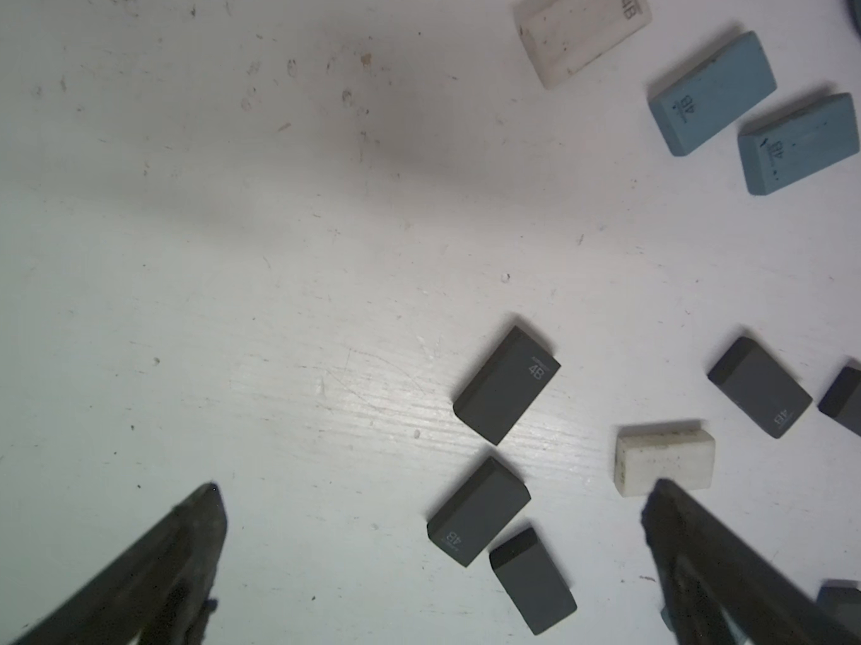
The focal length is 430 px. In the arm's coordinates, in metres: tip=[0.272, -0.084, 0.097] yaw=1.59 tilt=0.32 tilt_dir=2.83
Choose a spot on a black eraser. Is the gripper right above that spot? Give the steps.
Black eraser: at (535, 586)
Spot straight below the gripper: (415, 353)
Error right in the image ≈ 0.055 m
Error up in the image ≈ -0.109 m
Image right, in the arm's axes = (cos(yaw), sin(yaw)) = (cos(1.59), sin(1.59)) = (-0.019, 1.000)
Image up, in the arm's axes = (-sin(yaw), cos(yaw)) = (-1.000, -0.019)
Move = error right * image right + error up * image up = 0.055 * (-0.019, 1.000) + (-0.109) * (-1.000, -0.019) = (0.108, 0.057) m
New position = tip + move = (0.272, -0.084) + (0.108, 0.057) = (0.380, -0.027) m
Length of the move = sqrt(0.108^2 + 0.057^2) = 0.122 m
Lined up (within 0.02 m)? 0.122 >= 0.02, so no
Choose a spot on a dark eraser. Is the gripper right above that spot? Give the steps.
Dark eraser: at (518, 370)
Spot straight below the gripper: (415, 353)
Error right in the image ≈ 0.043 m
Error up in the image ≈ -0.006 m
Image right, in the arm's axes = (cos(yaw), sin(yaw)) = (cos(1.59), sin(1.59)) = (-0.019, 1.000)
Image up, in the arm's axes = (-sin(yaw), cos(yaw)) = (-1.000, -0.019)
Move = error right * image right + error up * image up = 0.043 * (-0.019, 1.000) + (-0.006) * (-1.000, -0.019) = (0.005, 0.043) m
New position = tip + move = (0.272, -0.084) + (0.005, 0.043) = (0.277, -0.041) m
Length of the move = sqrt(0.005^2 + 0.043^2) = 0.043 m
Lined up (within 0.02 m)? 0.043 >= 0.02, so no
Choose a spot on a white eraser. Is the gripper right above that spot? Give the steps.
White eraser: at (598, 10)
Spot straight below the gripper: (415, 353)
Error right in the image ≈ 0.068 m
Error up in the image ≈ 0.126 m
Image right, in the arm's axes = (cos(yaw), sin(yaw)) = (cos(1.59), sin(1.59)) = (-0.019, 1.000)
Image up, in the arm's axes = (-sin(yaw), cos(yaw)) = (-1.000, -0.019)
Move = error right * image right + error up * image up = 0.068 * (-0.019, 1.000) + 0.126 * (-1.000, -0.019) = (-0.127, 0.066) m
New position = tip + move = (0.272, -0.084) + (-0.127, 0.066) = (0.145, -0.018) m
Length of the move = sqrt((-0.127)^2 + 0.066^2) = 0.143 m
Lined up (within 0.02 m)? 0.143 >= 0.02, so no
